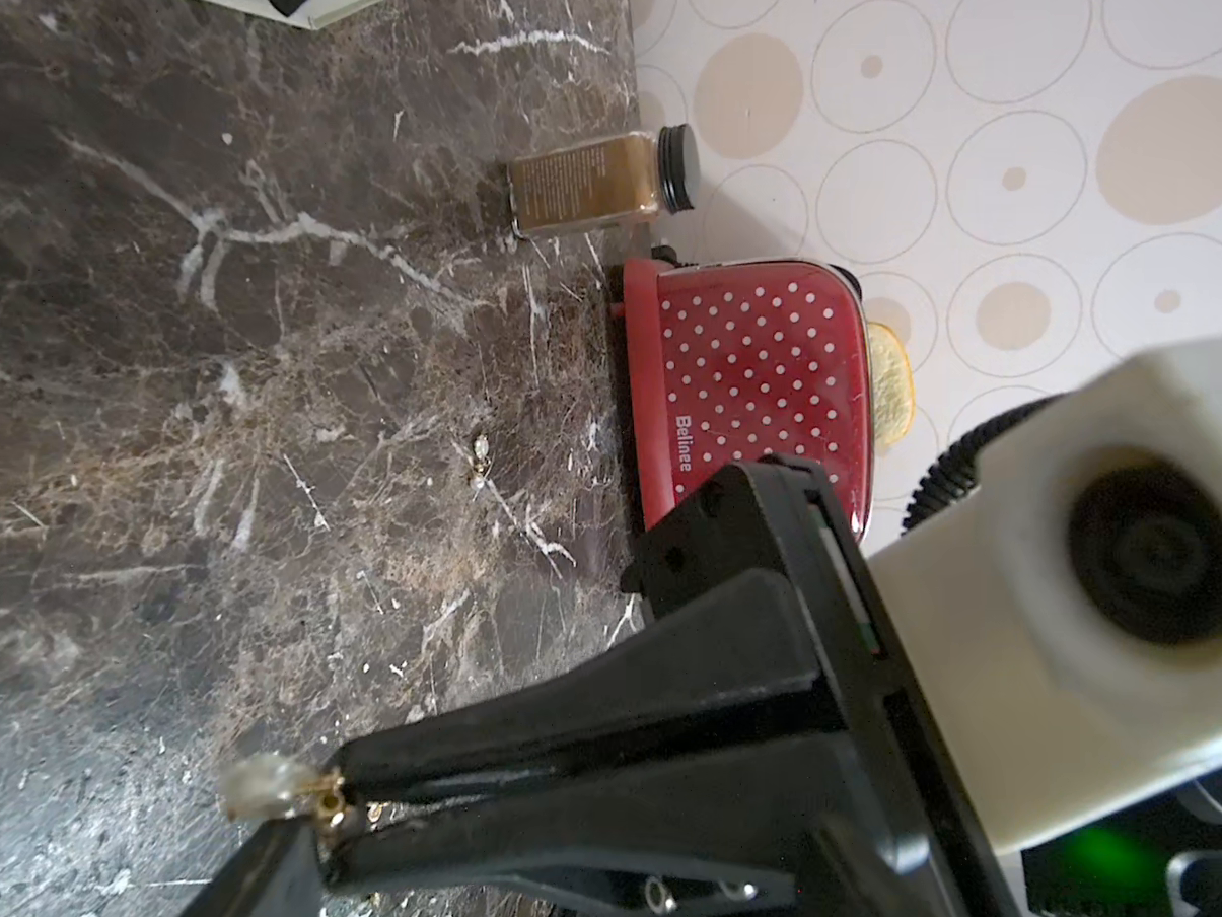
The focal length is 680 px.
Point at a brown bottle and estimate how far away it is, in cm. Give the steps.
Pixel: (618, 181)
Opposite edges: (511, 198), (698, 167)
Size in the image = √((698 - 511)² + (198 - 167)²) = 190 px
True size ≈ 10.9 cm
Depth = focal length × true size / size in the image = 680 × 10.9 / 190 = 39.0 cm
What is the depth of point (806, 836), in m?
0.091
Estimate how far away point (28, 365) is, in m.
0.171
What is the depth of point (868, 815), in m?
0.105
